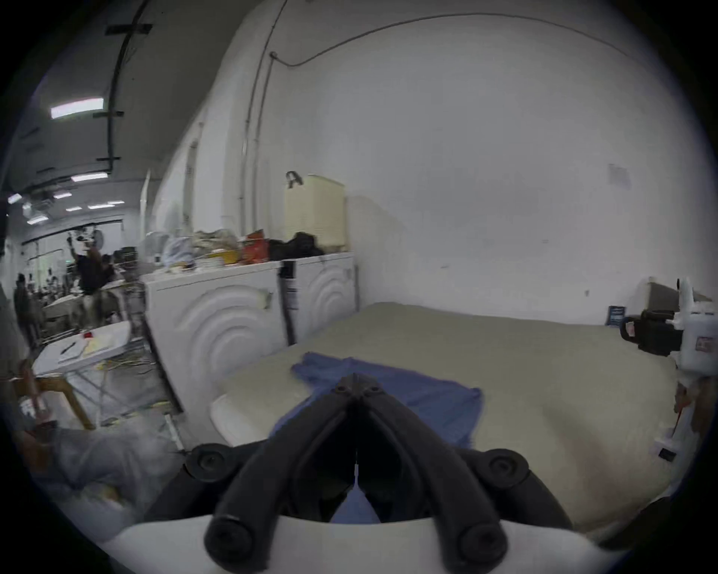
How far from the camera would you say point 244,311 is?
772 millimetres

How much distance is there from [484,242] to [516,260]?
0.741 feet

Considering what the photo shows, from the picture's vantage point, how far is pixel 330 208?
4.269 feet

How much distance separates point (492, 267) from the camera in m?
1.11

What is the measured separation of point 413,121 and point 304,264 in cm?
126.6

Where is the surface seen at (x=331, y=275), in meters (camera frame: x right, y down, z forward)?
(-0.155, -0.068, 1.175)

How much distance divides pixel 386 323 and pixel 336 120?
177.4 cm

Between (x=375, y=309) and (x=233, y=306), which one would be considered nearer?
(x=233, y=306)

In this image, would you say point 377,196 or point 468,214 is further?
point 377,196

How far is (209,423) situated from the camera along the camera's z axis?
58.9 centimetres

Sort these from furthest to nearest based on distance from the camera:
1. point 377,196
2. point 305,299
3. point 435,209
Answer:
1. point 377,196
2. point 435,209
3. point 305,299

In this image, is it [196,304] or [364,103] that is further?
[364,103]

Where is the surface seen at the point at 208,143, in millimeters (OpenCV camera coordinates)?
(-2016, -1929, 1918)

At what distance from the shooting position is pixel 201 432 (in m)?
0.55

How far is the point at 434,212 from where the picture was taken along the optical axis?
125.9cm

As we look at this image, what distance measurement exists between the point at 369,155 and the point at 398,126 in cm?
31.8

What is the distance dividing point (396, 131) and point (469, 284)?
1197 mm

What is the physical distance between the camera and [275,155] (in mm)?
2000

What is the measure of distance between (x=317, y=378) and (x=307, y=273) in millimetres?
572

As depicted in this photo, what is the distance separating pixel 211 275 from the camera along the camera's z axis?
2.178ft

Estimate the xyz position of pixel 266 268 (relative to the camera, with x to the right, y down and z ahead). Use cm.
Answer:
(-40.2, -8.6, 86.0)

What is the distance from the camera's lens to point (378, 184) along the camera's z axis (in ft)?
4.71

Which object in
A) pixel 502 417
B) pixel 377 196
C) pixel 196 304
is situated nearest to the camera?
pixel 502 417
